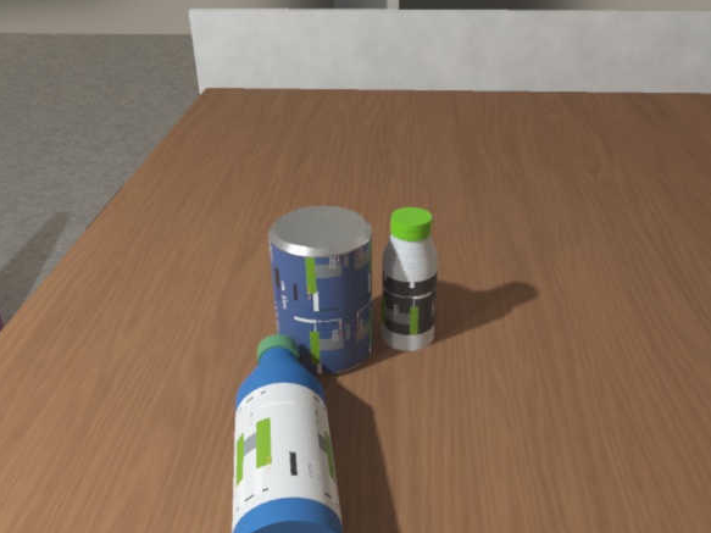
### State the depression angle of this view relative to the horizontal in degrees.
30

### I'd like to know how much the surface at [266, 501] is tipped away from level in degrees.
18

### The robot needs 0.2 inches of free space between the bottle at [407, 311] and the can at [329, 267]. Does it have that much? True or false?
true

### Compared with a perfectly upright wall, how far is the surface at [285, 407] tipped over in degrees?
83

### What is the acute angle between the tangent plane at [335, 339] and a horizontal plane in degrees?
90

